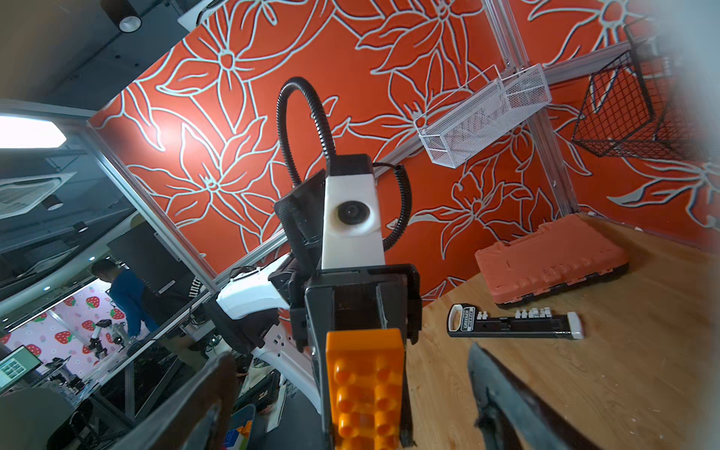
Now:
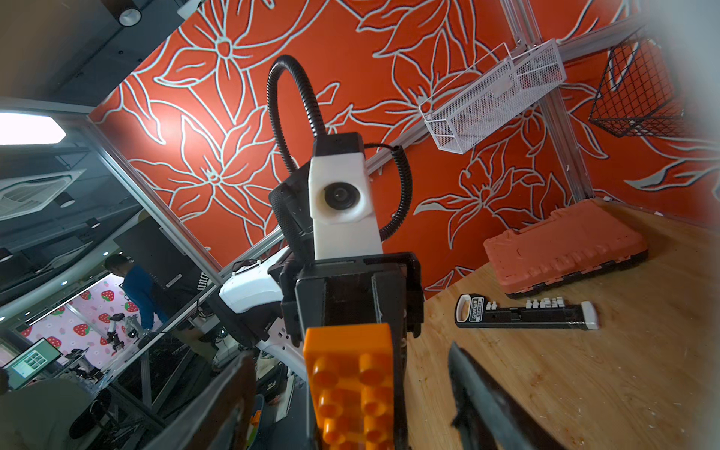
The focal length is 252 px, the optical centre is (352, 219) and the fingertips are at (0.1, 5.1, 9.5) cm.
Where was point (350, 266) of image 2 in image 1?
[355, 276]
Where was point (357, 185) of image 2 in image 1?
[368, 203]
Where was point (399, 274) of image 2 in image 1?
[401, 284]
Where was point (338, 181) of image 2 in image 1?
[351, 200]
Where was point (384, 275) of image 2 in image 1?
[388, 285]
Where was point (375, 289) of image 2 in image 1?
[379, 298]
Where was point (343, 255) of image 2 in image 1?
[348, 265]
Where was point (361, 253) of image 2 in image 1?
[365, 264]
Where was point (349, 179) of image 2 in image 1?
[361, 198]
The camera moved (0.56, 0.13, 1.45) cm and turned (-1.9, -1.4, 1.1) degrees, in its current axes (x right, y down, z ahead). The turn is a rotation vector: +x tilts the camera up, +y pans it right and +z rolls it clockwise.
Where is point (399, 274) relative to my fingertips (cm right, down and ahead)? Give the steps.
In image 1: (401, 284)
Lens distortion: small
Without the rotation = (401, 284) rotated by (1.9, 1.4, -1.1) degrees = (408, 274)
Shift in x = 408 - 399 = 9 px, too small to triangulate
Depth by eye ≈ 17.3 cm
Right of the camera ≈ 3.2 cm
Down from the camera ≈ 3.5 cm
Offset = (right, down, depth) - fingertips = (3.2, 3.5, 17.3) - (0.1, 5.1, 9.5) = (3.1, -1.6, 7.8) cm
Would closing now pinch that exact spot? no
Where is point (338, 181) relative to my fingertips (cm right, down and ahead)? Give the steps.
In image 1: (351, 200)
Lens distortion: small, but non-square pixels can throw off triangulation
Depth by eye ≈ 16.2 cm
Right of the camera = (x - centre x) × depth / focal length = (338 - 352) × 16.2 / 252 = -0.9 cm
Down from the camera = (y - centre y) × depth / focal length = (181 - 219) × 16.2 / 252 = -2.4 cm
Offset = (right, down, depth) - fingertips = (-0.9, -2.4, 16.2) - (0.1, 5.1, 9.5) = (-1.0, -7.5, 6.7) cm
Would closing now pinch that exact spot? no
